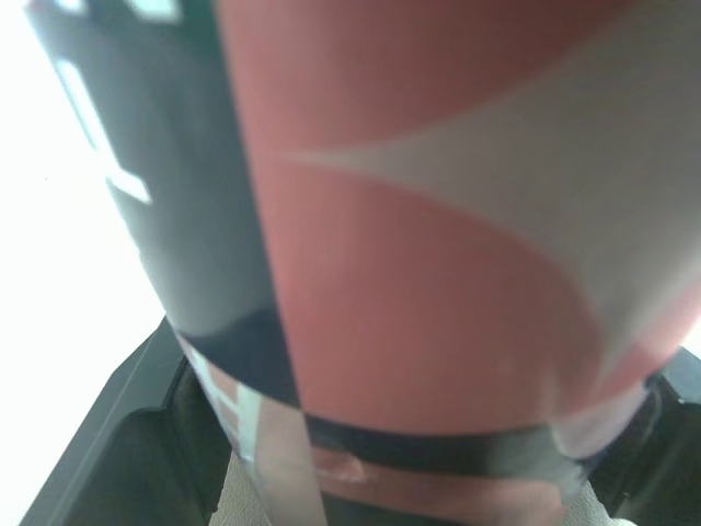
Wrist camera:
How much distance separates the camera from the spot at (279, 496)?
63 mm
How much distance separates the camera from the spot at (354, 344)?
48 mm
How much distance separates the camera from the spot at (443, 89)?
35 mm
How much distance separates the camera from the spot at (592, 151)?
37 mm
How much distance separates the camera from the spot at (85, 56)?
41 mm
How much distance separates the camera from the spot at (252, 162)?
40 mm
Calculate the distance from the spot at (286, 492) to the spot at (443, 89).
57 mm
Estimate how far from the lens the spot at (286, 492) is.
62 mm
